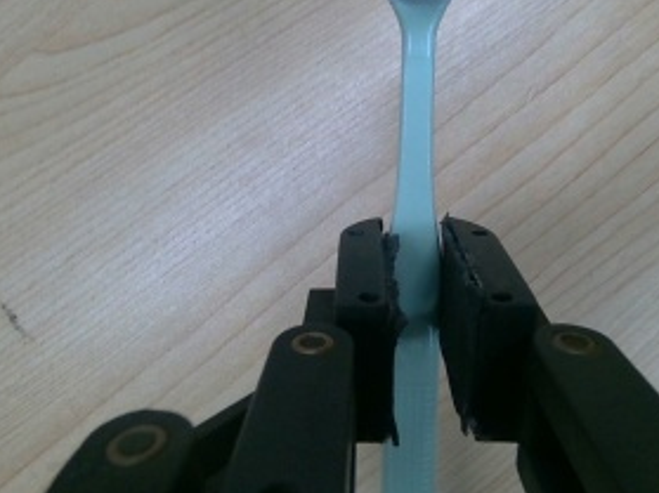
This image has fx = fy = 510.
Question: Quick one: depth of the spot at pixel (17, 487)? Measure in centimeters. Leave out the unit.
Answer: 19

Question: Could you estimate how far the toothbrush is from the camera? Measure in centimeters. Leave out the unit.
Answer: 10

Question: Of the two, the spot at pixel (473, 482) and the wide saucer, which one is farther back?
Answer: can't see any wide saucer

